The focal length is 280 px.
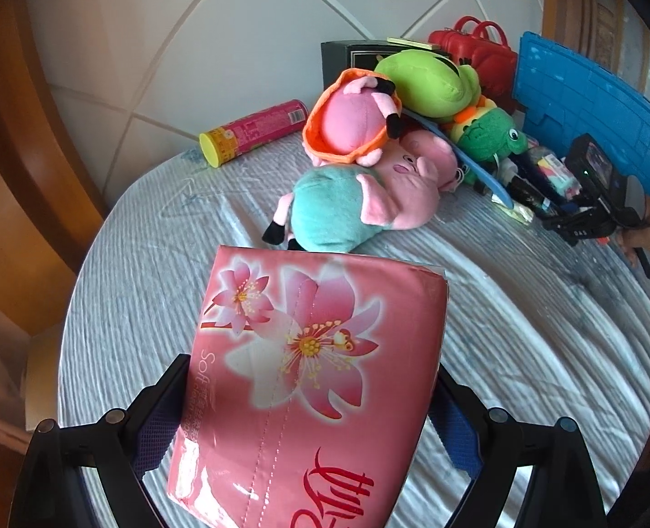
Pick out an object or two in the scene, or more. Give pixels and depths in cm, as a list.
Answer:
- desk [140,285]: 29.8 cm
- pink tissue pack [308,389]: 7.7 cm

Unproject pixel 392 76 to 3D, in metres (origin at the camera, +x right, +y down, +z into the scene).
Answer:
(0.096, -0.258, 0.317)

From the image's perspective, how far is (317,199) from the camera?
274 millimetres

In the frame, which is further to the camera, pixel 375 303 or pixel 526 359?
pixel 526 359

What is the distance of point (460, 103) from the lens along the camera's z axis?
0.309 metres

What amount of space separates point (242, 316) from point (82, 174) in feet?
1.859

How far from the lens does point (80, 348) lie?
238mm

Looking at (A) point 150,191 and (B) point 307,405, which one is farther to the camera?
(A) point 150,191

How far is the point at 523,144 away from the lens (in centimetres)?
30.8

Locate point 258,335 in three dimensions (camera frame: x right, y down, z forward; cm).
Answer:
(-2.1, 2.3, 8.7)

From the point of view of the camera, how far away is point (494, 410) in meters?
0.069

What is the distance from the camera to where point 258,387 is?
0.261 ft

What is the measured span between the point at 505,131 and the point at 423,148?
13.9cm

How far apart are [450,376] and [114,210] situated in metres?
0.555

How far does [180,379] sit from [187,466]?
3.4 centimetres

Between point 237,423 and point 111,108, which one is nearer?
point 237,423

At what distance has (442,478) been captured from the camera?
6.53 inches

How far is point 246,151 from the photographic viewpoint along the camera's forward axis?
0.467m
